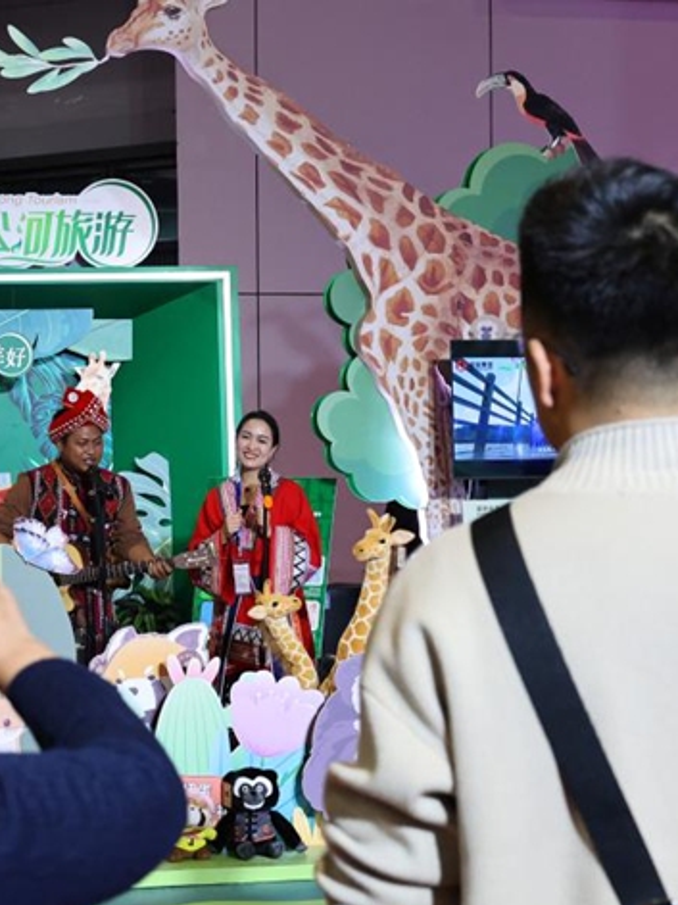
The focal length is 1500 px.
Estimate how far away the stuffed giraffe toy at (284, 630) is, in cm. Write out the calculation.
Edges: (262, 589), (320, 689)
Physical span ~ 36.8 cm
Span in pixels = sqrt((320 - 262)**2 + (689 - 589)**2) = 116 px
Distance from the camera = focal length * physical span / span in pixels = 1500 * 36.8 / 116 = 475.9 cm
